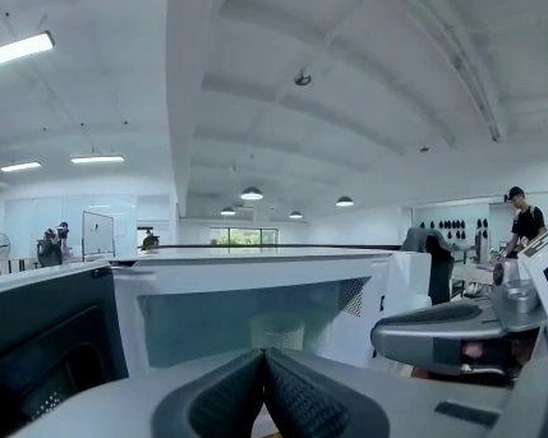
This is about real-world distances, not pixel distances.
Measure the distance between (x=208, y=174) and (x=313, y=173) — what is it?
3824 mm

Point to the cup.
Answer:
(275, 331)

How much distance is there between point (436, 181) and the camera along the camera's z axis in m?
5.548

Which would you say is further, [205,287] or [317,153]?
[317,153]

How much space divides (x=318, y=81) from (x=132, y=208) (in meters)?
5.857

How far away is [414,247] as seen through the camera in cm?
131.6

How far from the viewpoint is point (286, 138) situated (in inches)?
203.26

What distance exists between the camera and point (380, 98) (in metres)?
3.487

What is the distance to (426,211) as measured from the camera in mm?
6819

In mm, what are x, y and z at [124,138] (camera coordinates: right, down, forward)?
(-3799, -2258, 4188)

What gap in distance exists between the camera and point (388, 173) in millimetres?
6569

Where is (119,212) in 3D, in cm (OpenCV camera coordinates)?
(-464.3, -36.6, 491.6)

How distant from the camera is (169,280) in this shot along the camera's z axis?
0.143m

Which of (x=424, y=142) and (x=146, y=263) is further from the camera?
(x=424, y=142)

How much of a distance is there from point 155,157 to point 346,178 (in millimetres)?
6800

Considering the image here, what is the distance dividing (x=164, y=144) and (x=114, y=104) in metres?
1.889

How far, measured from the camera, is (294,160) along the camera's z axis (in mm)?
6278

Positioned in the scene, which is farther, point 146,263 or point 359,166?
point 359,166
